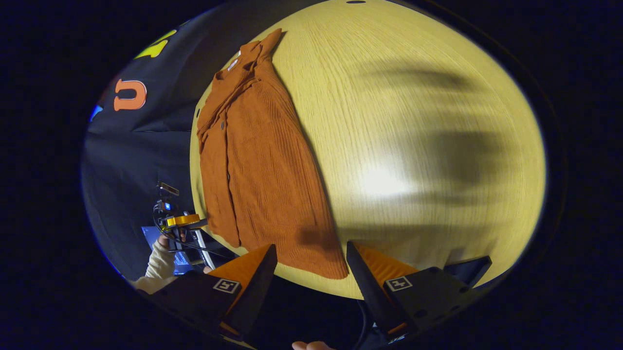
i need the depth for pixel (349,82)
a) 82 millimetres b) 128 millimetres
b
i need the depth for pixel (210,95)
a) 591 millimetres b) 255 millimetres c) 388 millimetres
c
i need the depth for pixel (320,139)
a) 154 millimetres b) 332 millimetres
a
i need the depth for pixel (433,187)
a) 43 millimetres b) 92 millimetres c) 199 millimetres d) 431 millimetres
b
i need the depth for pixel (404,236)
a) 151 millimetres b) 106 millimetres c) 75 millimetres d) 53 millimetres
b
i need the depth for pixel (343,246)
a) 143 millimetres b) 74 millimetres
a
